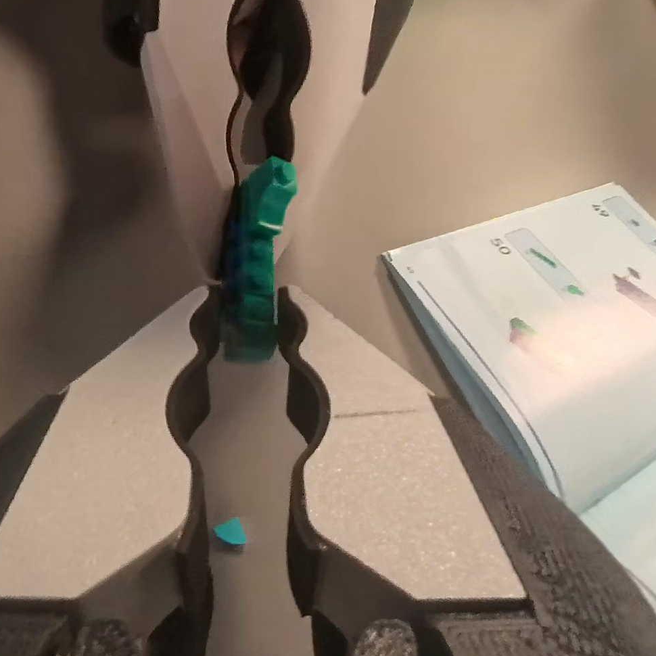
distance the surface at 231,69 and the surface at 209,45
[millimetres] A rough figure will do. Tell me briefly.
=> Somewhere around 8 mm.
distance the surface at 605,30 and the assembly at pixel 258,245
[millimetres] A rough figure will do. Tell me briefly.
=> Somewhere around 386 mm.
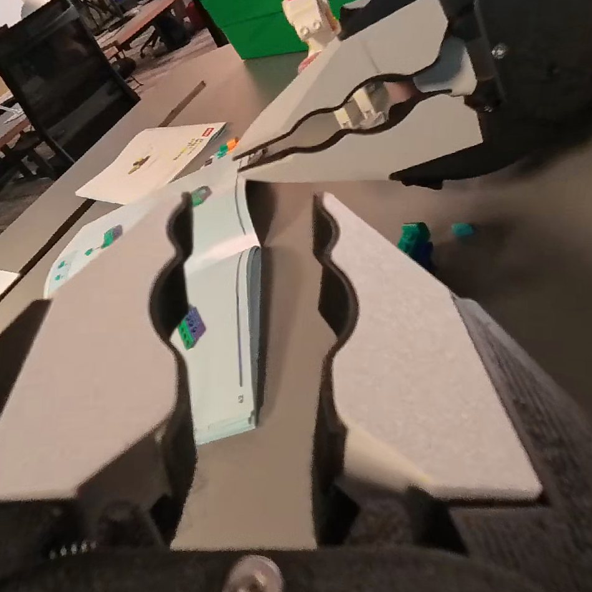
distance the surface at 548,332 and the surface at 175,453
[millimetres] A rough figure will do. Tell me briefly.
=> Somewhere around 160 mm.
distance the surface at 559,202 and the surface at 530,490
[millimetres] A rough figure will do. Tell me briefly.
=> Somewhere around 195 mm.
